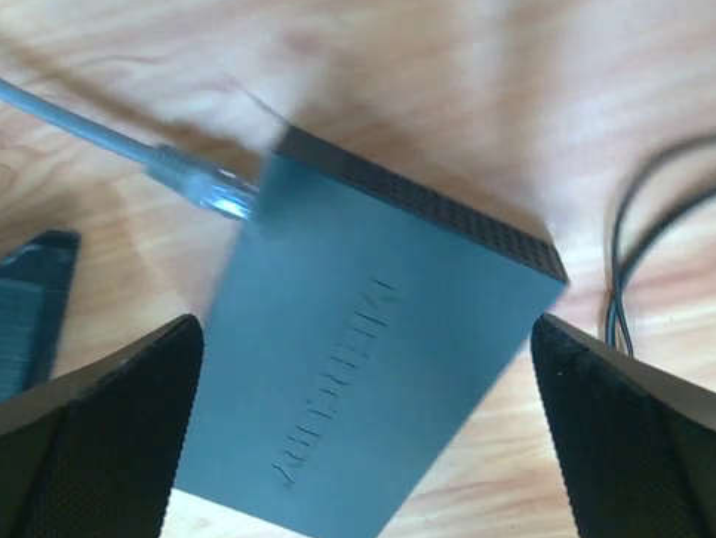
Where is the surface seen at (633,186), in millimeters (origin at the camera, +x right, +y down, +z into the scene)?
(88, -27, 180)

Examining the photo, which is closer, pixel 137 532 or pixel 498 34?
pixel 137 532

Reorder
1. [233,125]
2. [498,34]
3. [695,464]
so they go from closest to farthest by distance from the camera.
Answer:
[695,464] → [498,34] → [233,125]

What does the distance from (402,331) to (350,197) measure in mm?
49

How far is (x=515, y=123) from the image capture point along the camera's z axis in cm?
17.5

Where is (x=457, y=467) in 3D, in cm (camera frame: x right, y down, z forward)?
(4.4, 8.7, 25.4)

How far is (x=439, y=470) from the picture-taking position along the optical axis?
0.840ft

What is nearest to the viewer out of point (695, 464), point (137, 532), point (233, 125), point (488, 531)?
point (695, 464)

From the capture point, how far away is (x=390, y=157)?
0.185 m

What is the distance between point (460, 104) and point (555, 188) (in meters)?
0.042

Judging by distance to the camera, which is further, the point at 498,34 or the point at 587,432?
the point at 498,34

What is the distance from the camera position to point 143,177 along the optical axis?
7.78 inches

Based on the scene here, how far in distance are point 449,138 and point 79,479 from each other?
0.136 meters

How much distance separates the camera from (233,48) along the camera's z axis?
0.172 metres

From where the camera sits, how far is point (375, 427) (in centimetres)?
21.1

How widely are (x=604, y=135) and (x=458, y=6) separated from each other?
59 mm

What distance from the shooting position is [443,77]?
170 millimetres

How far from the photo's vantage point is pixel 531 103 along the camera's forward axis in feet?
0.561

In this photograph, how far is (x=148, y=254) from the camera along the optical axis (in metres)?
0.214

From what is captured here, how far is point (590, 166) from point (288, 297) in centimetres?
10.5

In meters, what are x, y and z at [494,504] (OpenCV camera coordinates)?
(0.063, 0.108, 0.264)

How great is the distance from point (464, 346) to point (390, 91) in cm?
8.5

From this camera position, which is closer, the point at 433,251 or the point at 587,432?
the point at 587,432
